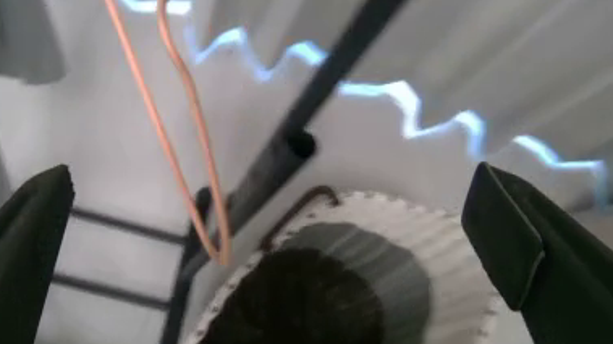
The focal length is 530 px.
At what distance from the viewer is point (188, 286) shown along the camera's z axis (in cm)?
104.2

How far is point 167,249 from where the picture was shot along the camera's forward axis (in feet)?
3.49

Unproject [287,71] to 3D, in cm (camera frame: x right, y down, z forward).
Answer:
(-5.2, -24.8, 131.4)

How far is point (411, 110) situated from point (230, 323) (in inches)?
28.49

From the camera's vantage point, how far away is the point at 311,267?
3.503 feet

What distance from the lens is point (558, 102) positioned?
1.24m

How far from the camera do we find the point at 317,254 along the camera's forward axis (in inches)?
40.22

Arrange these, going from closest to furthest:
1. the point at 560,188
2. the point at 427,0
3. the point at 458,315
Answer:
the point at 458,315
the point at 427,0
the point at 560,188

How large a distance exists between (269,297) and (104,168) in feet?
1.47

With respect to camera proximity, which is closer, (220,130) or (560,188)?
(220,130)

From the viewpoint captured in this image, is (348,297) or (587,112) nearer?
(348,297)

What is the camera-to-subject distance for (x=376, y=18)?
0.29 meters

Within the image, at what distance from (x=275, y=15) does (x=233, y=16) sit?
114mm

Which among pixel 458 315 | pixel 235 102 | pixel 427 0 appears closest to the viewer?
pixel 458 315

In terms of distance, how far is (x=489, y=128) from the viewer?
1402mm

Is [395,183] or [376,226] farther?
[395,183]

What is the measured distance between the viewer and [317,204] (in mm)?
720

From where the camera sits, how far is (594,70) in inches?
44.55

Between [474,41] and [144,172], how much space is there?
0.74 meters

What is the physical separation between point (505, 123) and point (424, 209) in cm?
67.0

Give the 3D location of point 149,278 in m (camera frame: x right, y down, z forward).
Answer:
(-0.322, 0.219, 1.033)

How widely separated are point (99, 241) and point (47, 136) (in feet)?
0.85

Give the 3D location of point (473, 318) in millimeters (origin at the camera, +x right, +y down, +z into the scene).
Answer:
(240, 216, 794)
